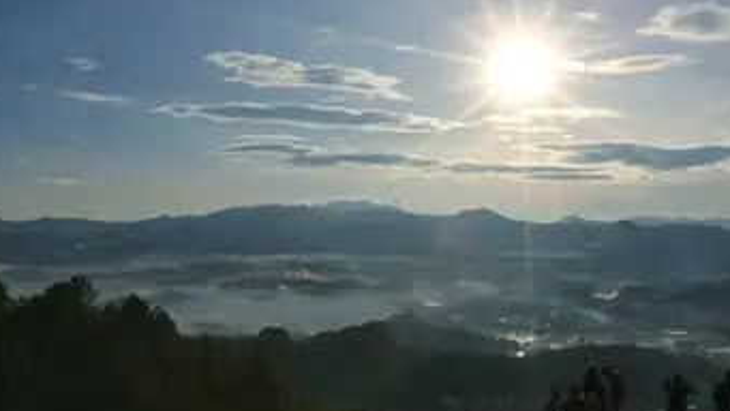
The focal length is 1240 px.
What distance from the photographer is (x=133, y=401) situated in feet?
114

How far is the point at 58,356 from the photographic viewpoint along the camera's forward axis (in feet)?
126

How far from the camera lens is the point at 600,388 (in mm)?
20510

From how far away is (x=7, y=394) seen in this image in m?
37.7

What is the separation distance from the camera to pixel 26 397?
123 ft

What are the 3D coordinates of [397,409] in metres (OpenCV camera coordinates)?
(1.89, 11.94, 72.32)

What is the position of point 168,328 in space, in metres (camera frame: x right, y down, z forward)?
(-7.00, 4.41, 44.73)

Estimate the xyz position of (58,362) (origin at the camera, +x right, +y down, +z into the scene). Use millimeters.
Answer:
(-9267, 4792, 38206)

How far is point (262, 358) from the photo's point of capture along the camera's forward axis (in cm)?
3804

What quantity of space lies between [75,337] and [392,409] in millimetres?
35014

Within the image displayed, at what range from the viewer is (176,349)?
137ft

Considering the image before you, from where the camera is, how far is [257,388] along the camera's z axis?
1443 inches

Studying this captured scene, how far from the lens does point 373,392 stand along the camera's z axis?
77907 mm
